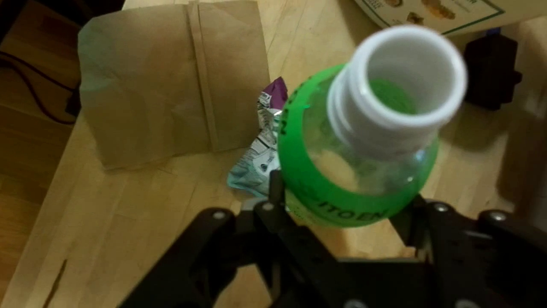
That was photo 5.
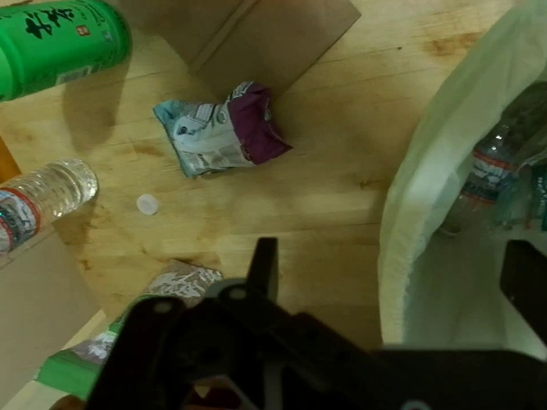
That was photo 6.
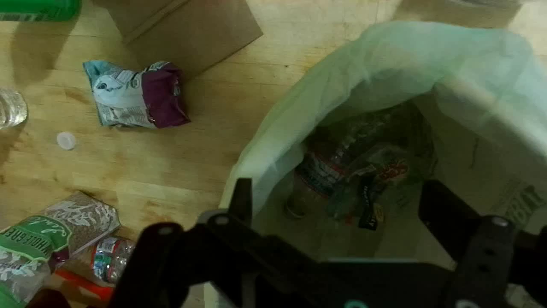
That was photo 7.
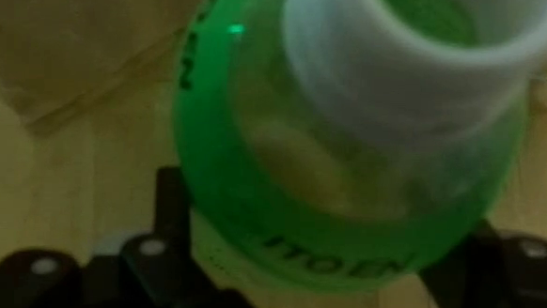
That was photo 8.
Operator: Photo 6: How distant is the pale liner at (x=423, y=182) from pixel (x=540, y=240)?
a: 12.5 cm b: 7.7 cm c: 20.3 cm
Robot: c
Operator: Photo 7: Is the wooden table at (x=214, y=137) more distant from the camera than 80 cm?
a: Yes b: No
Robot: b
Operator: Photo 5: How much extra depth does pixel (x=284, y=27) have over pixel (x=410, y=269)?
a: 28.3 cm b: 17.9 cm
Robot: a
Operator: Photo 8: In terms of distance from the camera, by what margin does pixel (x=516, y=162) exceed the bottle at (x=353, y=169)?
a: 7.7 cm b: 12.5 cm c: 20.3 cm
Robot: c
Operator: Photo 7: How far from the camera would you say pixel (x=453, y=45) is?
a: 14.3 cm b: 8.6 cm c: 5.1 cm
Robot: a
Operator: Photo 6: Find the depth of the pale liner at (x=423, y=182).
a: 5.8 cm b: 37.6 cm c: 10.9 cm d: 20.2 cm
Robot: d
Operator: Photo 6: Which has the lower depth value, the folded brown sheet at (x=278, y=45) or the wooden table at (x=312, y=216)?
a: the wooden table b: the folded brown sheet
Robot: b
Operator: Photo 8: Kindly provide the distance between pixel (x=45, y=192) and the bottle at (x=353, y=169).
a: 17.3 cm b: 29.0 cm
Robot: a
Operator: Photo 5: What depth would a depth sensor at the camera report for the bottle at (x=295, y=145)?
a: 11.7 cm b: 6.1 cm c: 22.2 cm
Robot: a
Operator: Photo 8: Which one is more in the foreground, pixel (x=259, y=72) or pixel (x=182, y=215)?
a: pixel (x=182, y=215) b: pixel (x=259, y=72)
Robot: b
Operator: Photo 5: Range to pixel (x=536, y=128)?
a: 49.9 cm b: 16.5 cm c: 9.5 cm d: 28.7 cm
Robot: a
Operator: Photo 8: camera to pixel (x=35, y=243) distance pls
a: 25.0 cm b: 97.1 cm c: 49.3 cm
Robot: a
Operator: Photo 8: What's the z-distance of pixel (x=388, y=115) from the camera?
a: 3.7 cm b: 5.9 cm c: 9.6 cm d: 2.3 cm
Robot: c
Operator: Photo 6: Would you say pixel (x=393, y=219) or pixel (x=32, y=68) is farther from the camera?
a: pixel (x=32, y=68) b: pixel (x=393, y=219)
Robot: a
